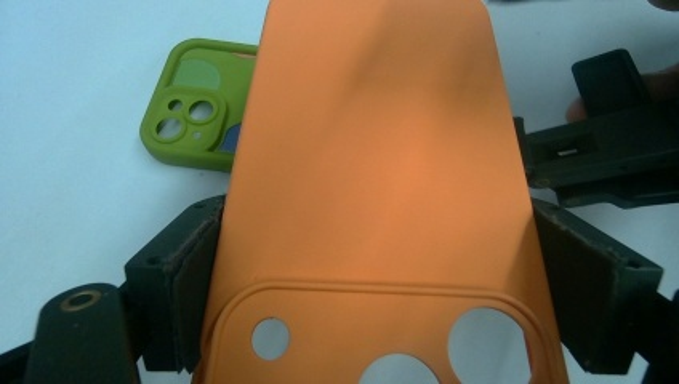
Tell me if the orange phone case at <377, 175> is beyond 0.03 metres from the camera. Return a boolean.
true

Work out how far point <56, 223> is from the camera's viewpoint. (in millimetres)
about 168 millimetres

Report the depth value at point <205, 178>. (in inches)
about 7.1 inches

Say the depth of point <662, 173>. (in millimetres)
about 118 millimetres

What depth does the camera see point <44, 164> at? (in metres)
about 0.178 metres

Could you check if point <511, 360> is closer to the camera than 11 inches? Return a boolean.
true

